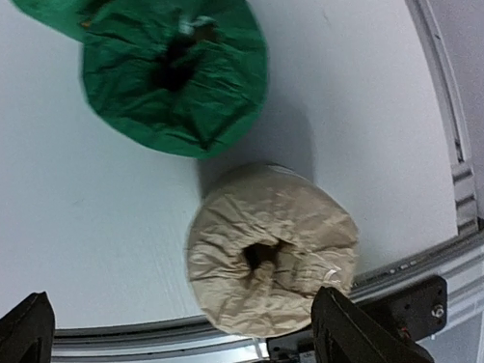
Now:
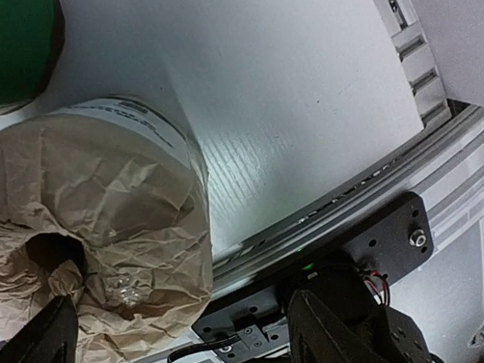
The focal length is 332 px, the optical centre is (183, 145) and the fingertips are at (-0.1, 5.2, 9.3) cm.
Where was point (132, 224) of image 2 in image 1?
[329, 243]
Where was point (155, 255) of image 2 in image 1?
[334, 262]
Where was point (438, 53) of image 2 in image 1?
[478, 184]
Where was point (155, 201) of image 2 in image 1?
[340, 234]
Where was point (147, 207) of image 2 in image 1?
[337, 236]
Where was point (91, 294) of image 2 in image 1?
[278, 283]
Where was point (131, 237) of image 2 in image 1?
[326, 250]
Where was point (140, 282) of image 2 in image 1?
[319, 276]
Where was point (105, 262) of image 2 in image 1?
[308, 261]
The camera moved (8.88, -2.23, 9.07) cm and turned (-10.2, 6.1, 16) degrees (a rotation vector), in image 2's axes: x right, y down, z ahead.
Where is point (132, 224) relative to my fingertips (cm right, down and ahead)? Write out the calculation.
Same point in image 1: (329, 243)
Lens distortion: too large to triangulate
Estimated depth ~ 9.7 cm
Right of the camera = (x - centre x) * depth / focal length = (132 - 183) * 9.7 / 332 = -1.5 cm
Down from the camera = (y - centre y) * depth / focal length = (224 - 145) * 9.7 / 332 = 2.3 cm
Offset = (right, down, depth) - fingertips = (-1.5, 2.3, 9.7) - (-0.1, 5.2, 9.3) = (-1.4, -2.9, 0.4) cm
Would the fingertips close on that exact spot? no
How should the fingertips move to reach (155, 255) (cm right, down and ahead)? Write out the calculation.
Same point in image 1: (334, 262)
Lens distortion: too large to triangulate
Estimated depth ~ 9.8 cm
Right of the camera ~ -0.8 cm
Down from the camera ~ 3.4 cm
Offset = (right, down, depth) - fingertips = (-0.8, 3.4, 9.8) - (-0.1, 5.2, 9.3) = (-0.7, -1.8, 0.5) cm
Would the fingertips close on that exact spot? maybe
